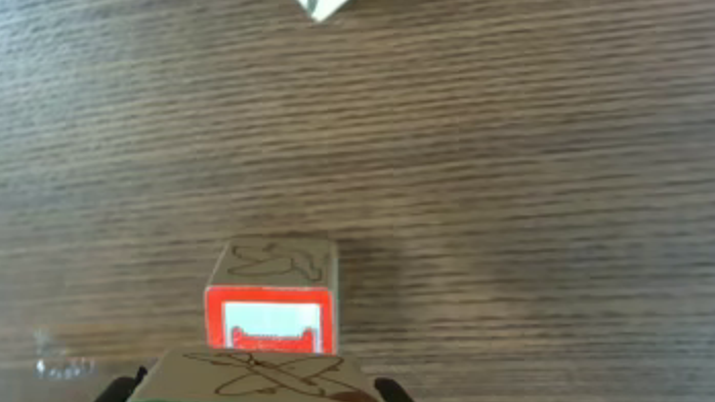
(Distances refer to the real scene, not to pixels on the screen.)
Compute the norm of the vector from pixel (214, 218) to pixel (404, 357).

Straight line: 6.6 centimetres.

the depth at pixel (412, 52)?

Its depth is about 16.5 centimetres.

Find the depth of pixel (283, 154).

Close to 17.4 centimetres.

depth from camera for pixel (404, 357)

Close to 19.3 centimetres.

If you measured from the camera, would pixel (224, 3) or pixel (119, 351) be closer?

Pixel (224, 3), I think.

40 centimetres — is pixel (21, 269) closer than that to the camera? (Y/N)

Y

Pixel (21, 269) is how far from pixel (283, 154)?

Straight line: 8.8 centimetres.

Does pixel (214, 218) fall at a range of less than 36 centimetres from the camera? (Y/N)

Y

